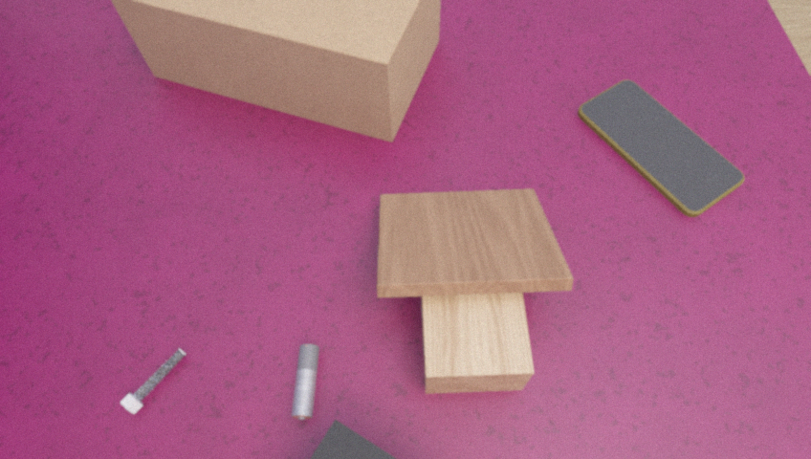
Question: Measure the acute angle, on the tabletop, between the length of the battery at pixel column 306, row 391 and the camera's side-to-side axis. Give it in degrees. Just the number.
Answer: 88

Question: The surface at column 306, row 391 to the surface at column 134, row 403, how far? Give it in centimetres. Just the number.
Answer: 12.0

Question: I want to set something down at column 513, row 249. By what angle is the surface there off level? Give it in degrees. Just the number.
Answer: 29

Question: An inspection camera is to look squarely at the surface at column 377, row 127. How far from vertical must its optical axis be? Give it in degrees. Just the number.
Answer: 90

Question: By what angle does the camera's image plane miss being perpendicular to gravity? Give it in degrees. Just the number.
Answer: 29

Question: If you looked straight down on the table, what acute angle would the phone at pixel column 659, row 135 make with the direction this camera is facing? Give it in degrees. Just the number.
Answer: 32

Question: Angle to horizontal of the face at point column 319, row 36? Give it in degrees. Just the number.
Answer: 0

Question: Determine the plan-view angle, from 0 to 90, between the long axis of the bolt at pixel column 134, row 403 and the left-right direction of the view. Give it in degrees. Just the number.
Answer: 52

